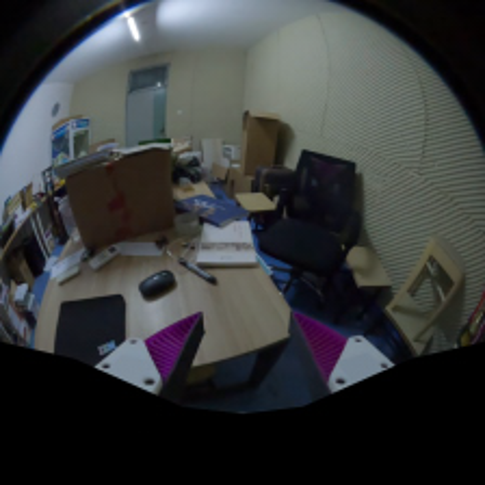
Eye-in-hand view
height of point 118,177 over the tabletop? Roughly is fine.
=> 242 millimetres.
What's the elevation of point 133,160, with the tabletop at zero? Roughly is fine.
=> 287 millimetres.
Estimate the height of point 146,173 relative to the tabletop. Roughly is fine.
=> 230 millimetres.
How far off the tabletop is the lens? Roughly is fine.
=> 373 millimetres.
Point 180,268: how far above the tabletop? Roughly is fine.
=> 0 millimetres.
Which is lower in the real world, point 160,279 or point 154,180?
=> Point 160,279.
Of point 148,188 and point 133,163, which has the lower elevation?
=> Point 148,188.
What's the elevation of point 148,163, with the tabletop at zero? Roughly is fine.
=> 261 millimetres.
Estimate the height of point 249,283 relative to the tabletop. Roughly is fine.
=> 0 millimetres.
